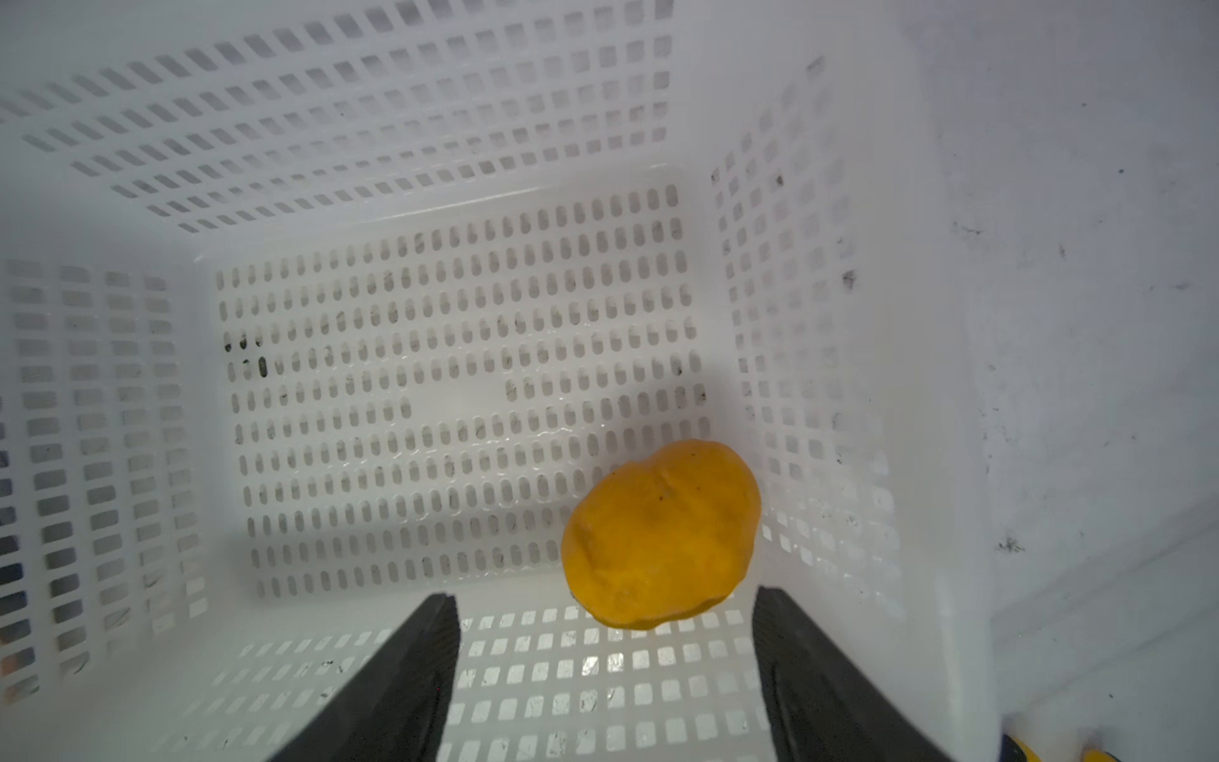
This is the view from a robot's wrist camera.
Query: Taking the yellow fruit @ (658, 535) as reference, does the basket @ (412, 255) lie to the right or left of it in the picture?
Result: left
Query: Should the basket @ (412, 255) go down or up in the frame in order to reach the yellow fruit @ (658, 535)?
Result: down
